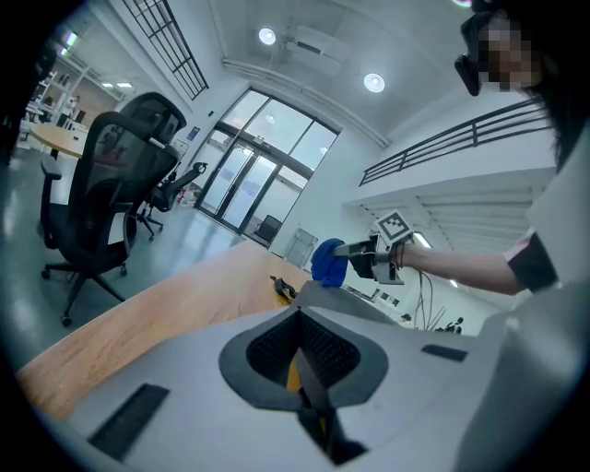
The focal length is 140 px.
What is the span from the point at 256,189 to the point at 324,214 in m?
2.130

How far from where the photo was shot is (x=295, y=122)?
12.461 ft

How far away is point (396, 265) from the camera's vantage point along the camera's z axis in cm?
27.5

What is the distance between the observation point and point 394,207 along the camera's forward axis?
290.7 cm

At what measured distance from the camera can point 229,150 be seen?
3642 millimetres

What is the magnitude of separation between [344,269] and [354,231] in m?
4.070

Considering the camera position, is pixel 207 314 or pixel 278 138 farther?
pixel 278 138

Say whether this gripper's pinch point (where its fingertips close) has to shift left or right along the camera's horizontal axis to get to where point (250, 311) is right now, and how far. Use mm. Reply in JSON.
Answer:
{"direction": "left", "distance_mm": 118}

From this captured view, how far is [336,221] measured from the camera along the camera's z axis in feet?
13.040

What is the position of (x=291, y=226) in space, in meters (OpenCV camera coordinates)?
(-0.143, -0.321, 3.840)

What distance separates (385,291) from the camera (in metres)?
4.630

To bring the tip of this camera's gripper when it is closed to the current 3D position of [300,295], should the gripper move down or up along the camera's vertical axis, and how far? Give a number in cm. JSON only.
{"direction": "down", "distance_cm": 9.3}

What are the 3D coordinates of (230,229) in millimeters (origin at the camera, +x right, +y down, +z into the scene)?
(-2001, -264, 3925)

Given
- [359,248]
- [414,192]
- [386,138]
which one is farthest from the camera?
[386,138]

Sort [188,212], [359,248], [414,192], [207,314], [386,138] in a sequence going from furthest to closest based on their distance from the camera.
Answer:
[386,138] → [188,212] → [414,192] → [359,248] → [207,314]

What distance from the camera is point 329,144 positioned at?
3.976 m

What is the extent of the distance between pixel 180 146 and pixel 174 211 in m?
2.467

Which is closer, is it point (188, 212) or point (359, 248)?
point (359, 248)

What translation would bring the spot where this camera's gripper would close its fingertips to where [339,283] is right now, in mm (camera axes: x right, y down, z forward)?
(105, 67, 240)

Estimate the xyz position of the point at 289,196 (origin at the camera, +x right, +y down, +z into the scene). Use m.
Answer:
(-0.209, -1.226, 4.046)

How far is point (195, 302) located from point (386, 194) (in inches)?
116.05

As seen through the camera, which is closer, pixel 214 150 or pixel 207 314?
pixel 207 314

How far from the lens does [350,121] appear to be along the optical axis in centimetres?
342.8

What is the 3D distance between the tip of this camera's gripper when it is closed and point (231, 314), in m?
0.228

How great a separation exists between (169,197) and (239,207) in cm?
261.6

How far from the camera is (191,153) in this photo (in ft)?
10.867

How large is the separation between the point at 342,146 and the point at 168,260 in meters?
4.976
